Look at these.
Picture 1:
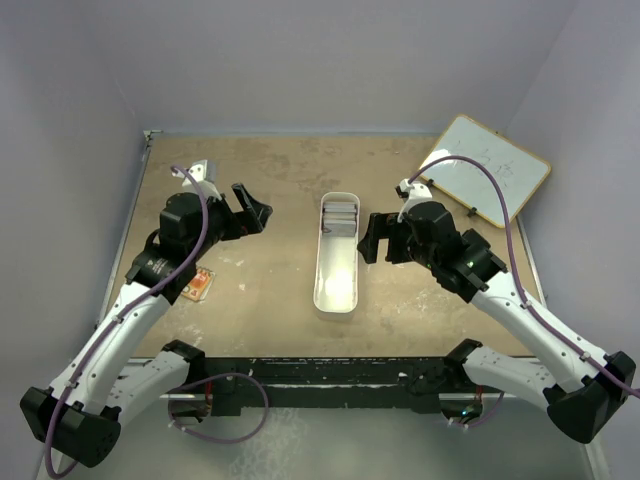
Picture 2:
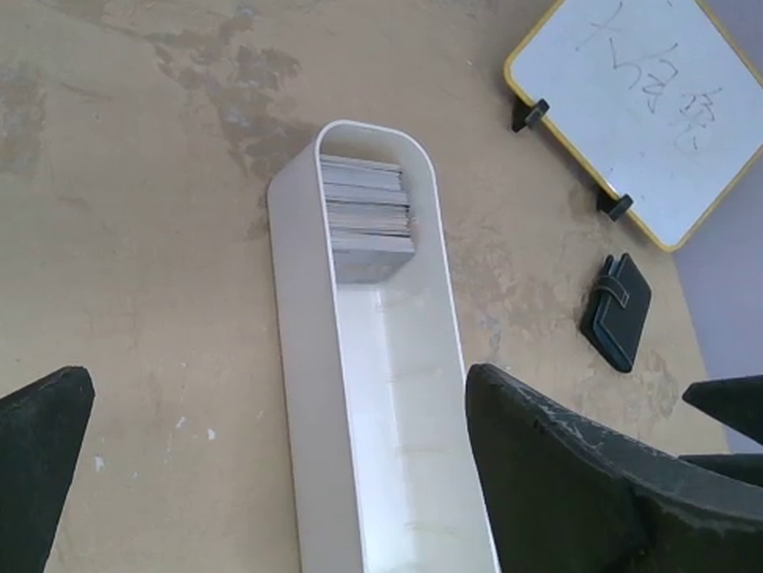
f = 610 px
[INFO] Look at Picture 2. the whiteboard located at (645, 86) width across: 212mm
